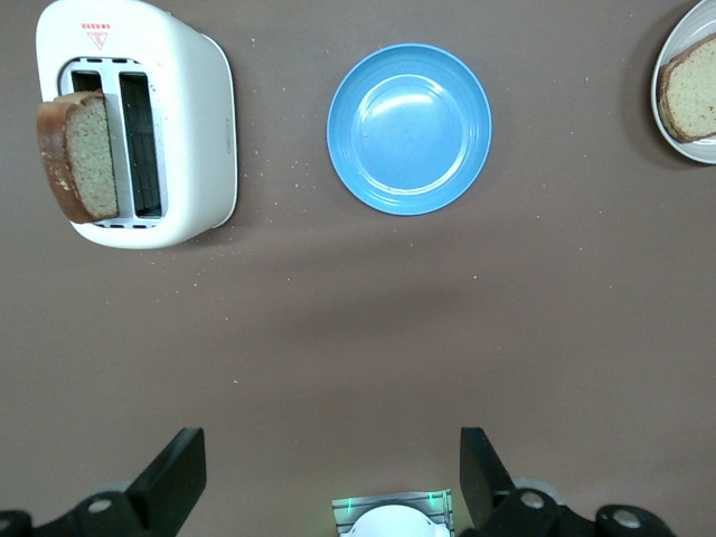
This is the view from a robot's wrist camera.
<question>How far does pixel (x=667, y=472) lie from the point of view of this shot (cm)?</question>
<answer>69.0 centimeters.</answer>
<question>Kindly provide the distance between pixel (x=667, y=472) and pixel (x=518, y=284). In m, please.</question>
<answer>0.418 meters.</answer>
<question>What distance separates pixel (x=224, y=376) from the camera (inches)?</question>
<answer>25.3 inches.</answer>
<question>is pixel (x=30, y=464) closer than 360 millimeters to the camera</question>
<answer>No.</answer>
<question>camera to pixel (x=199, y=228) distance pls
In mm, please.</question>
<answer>457 millimeters.</answer>
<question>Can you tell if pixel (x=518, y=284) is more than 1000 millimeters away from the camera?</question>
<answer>No.</answer>
